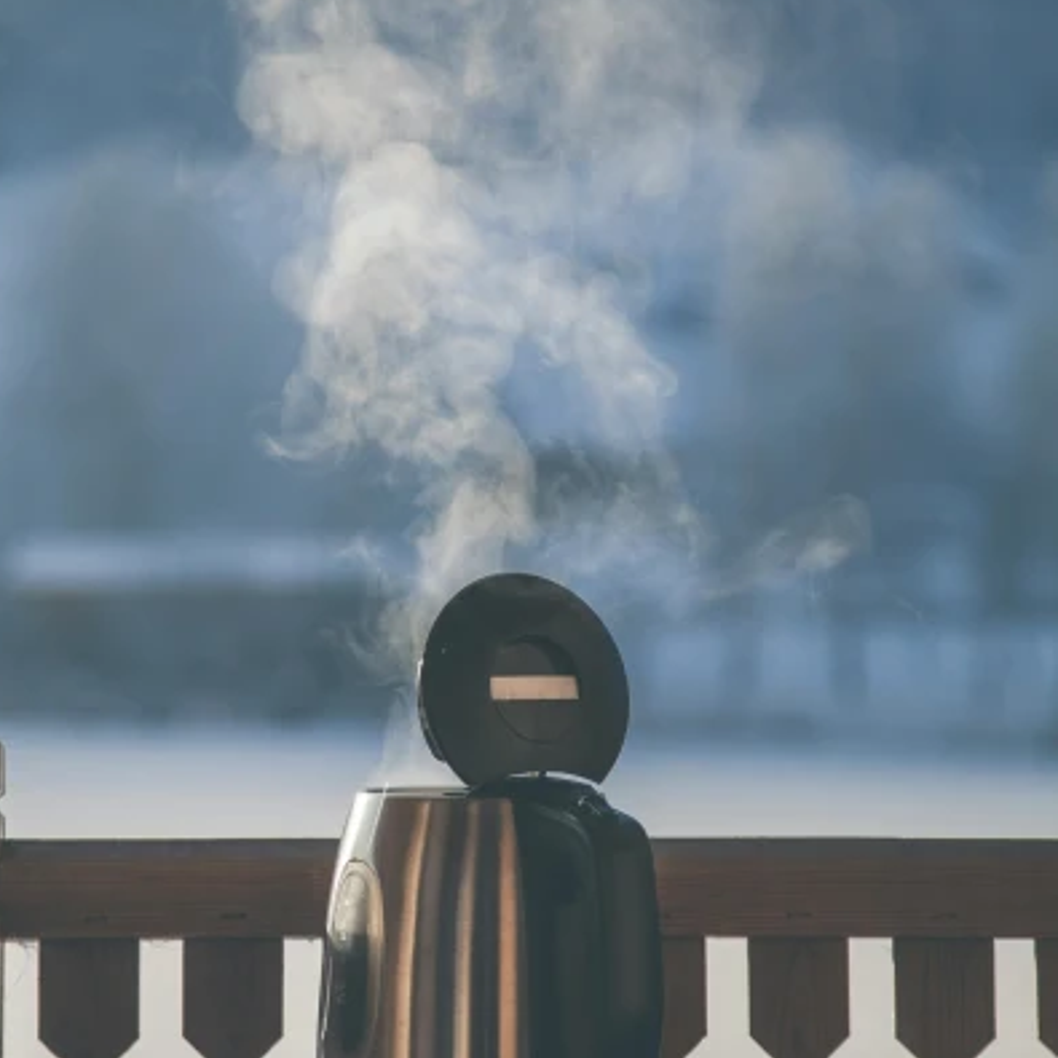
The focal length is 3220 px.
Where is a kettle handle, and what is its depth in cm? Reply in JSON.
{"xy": [587, 965], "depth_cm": 166.8}
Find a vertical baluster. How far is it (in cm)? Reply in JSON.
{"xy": [234, 1051], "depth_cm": 184.1}
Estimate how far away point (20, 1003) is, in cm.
186.5
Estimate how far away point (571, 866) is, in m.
1.678
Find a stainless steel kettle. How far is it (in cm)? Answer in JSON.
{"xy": [494, 928], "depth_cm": 169.1}
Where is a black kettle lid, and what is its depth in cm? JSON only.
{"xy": [523, 681], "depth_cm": 174.6}
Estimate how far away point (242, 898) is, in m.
1.815
